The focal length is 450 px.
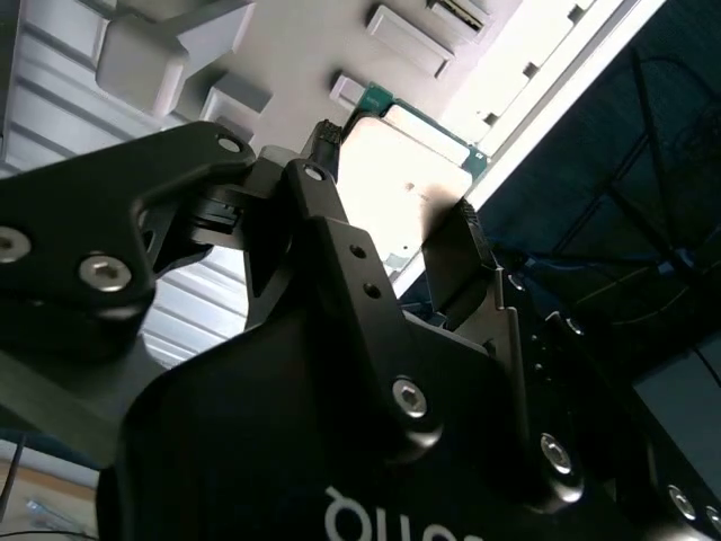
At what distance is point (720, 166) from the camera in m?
1.174

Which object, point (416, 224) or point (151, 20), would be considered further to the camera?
point (151, 20)

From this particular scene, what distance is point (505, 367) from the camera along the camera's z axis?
0.094m

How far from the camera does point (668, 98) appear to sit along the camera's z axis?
42.73 inches

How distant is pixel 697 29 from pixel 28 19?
126.9cm

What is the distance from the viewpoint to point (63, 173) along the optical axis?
0.074m

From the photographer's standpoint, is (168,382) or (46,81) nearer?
(168,382)

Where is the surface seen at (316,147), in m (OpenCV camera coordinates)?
(-0.013, -0.036, 0.133)

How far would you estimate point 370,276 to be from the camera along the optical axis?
0.283 feet

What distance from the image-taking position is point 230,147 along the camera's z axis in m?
0.107

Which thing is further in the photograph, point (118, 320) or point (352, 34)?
point (352, 34)

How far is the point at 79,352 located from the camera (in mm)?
62

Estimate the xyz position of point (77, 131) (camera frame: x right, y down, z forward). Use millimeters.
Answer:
(-214, -105, 337)

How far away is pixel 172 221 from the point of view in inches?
4.00

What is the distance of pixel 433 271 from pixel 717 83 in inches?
51.74

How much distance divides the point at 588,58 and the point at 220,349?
32.0 cm

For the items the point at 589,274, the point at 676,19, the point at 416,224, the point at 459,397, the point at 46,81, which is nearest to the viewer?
the point at 459,397

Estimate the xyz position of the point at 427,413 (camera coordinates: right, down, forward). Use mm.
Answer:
(10, 22, 67)

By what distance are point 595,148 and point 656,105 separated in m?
0.162

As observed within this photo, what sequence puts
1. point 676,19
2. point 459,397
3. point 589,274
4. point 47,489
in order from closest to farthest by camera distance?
point 459,397 → point 47,489 → point 676,19 → point 589,274

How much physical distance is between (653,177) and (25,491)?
5.442ft

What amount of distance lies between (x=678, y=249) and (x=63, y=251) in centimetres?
113.6

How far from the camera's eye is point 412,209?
0.501 ft
